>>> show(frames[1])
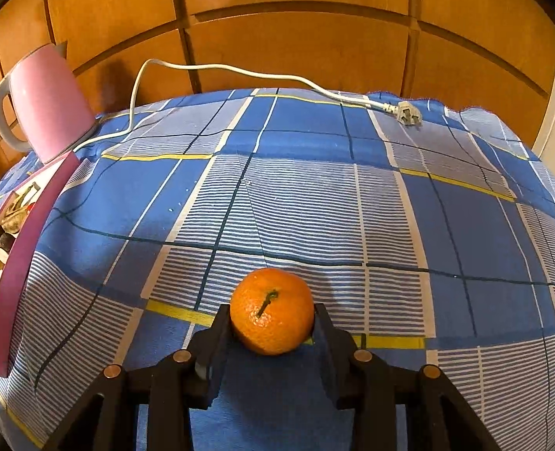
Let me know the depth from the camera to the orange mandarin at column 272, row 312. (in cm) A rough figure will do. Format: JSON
{"result_cm": 9}

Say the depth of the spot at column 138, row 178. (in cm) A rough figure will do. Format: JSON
{"result_cm": 21}

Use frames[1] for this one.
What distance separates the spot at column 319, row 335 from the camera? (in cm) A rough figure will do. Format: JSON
{"result_cm": 9}

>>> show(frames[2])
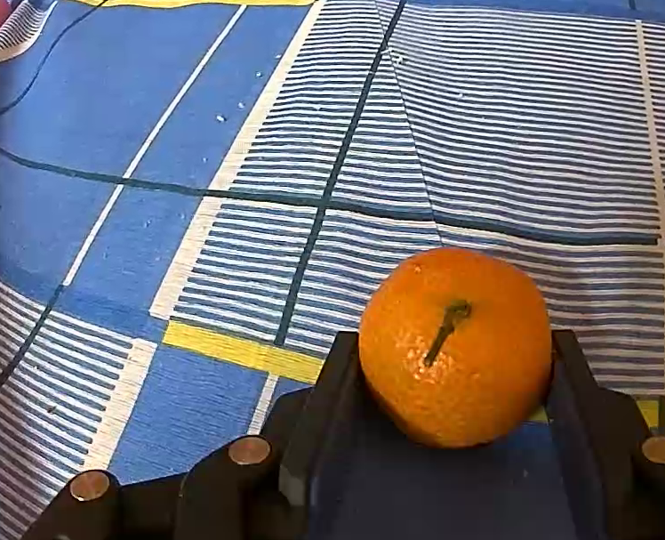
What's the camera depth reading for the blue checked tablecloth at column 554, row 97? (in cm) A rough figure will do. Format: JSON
{"result_cm": 16}

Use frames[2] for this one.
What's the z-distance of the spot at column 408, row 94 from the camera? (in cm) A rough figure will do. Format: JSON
{"result_cm": 17}

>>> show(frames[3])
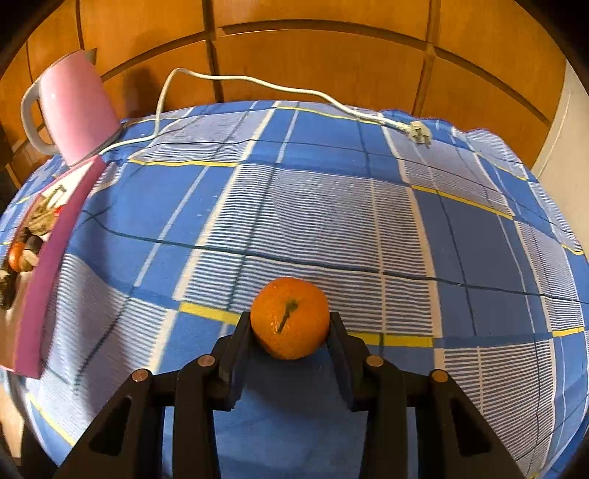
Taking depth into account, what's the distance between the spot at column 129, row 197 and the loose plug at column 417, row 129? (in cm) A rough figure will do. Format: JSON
{"result_cm": 37}

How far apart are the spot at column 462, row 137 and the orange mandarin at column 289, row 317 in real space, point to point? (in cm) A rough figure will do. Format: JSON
{"result_cm": 46}

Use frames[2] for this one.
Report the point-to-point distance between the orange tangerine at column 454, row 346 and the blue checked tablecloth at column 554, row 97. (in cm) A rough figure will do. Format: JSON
{"result_cm": 10}

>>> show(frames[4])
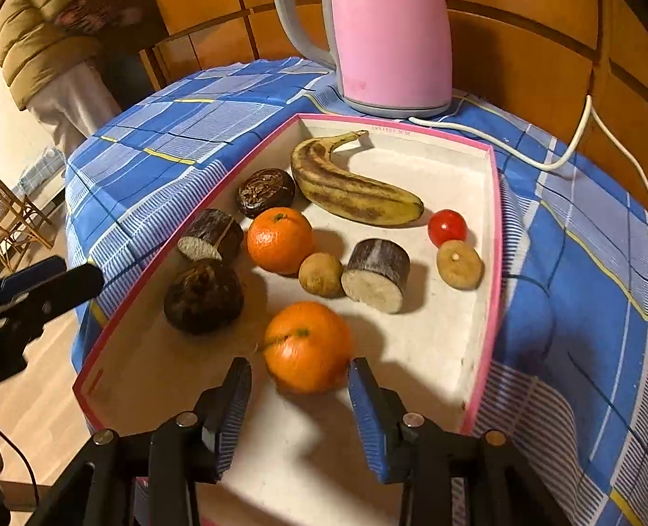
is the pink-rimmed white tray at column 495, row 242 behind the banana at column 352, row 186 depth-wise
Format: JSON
{"result": false}

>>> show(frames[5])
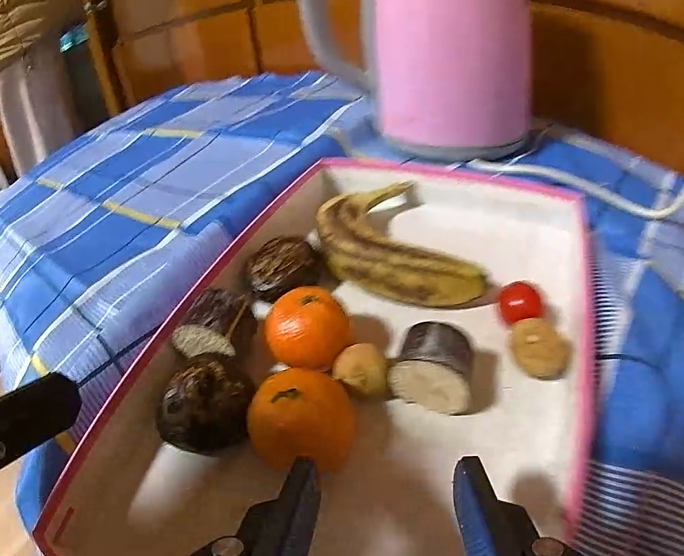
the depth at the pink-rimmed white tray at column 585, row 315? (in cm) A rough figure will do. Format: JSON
{"result_cm": 17}

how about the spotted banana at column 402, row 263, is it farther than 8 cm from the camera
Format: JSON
{"result": true}

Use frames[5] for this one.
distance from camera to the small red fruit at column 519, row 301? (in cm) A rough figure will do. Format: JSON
{"result_cm": 18}

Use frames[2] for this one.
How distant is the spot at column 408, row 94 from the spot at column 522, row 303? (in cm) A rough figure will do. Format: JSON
{"result_cm": 10}

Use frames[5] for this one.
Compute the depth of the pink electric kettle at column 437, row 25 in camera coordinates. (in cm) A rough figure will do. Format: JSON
{"result_cm": 28}

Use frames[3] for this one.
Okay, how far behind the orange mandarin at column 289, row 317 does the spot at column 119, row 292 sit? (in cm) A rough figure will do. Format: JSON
{"result_cm": 4}

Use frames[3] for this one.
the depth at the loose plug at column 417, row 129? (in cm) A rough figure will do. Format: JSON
{"result_cm": 24}

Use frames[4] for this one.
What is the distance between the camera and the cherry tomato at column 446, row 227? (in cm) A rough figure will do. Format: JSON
{"result_cm": 16}

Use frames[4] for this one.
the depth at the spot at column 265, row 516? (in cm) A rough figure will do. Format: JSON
{"result_cm": 9}

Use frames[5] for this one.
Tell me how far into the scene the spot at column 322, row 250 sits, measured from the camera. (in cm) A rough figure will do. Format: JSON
{"result_cm": 24}

